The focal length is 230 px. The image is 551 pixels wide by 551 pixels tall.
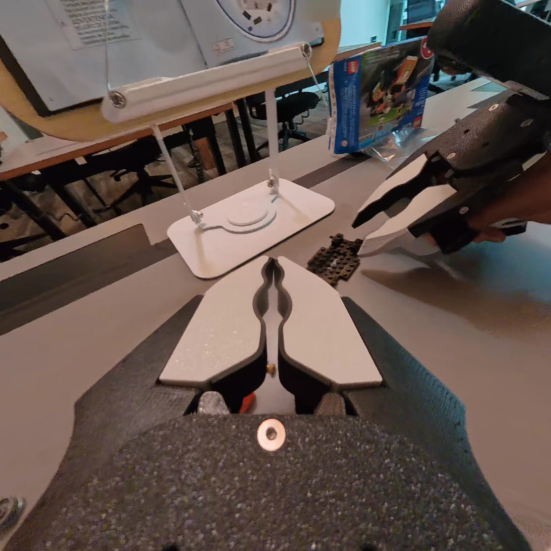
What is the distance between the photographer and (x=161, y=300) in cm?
26.4

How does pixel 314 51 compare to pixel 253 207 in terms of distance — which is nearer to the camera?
pixel 314 51

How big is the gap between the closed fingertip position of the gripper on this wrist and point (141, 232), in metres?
0.328

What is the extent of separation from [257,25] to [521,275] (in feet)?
1.111

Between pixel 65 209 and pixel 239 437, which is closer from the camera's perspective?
pixel 239 437

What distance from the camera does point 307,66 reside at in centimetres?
25.2

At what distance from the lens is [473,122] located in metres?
0.186

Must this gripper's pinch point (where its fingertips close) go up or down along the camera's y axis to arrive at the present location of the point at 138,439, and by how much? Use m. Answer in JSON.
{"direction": "down", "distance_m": 0.043}

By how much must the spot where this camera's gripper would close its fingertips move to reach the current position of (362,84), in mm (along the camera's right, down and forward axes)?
(145, -306, 237)

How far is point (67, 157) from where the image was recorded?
112.5 cm

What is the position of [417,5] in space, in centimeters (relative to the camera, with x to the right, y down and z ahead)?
(153.3, -292.6, 250.3)

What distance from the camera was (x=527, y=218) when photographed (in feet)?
0.606

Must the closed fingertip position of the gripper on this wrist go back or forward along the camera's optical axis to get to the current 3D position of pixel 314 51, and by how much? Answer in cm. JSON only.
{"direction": "forward", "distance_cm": 11.7}

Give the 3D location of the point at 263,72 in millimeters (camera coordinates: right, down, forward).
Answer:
(-12, -200, 228)

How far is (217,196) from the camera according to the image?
1.410 feet

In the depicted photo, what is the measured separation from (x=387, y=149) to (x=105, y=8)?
41.8 cm

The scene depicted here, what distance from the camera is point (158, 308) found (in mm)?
257

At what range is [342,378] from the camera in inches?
2.55

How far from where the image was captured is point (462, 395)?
156 millimetres

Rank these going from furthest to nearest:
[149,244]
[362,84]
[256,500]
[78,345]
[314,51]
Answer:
1. [362,84]
2. [149,244]
3. [314,51]
4. [78,345]
5. [256,500]

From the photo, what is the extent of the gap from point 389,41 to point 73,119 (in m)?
7.067

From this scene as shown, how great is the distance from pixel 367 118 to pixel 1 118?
470.6 cm

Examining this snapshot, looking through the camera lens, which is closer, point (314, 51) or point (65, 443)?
point (65, 443)

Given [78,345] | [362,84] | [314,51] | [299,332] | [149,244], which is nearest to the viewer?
[299,332]

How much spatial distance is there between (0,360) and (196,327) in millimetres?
313

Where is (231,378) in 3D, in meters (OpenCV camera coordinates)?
(-0.012, 0.029, 0.065)

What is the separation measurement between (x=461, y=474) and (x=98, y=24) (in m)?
0.324
